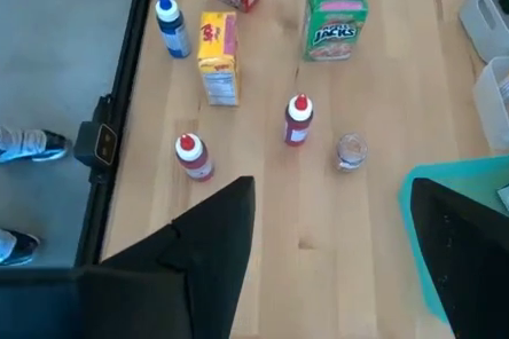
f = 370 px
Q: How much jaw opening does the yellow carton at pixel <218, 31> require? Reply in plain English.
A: I'd estimate 1.6 inches.
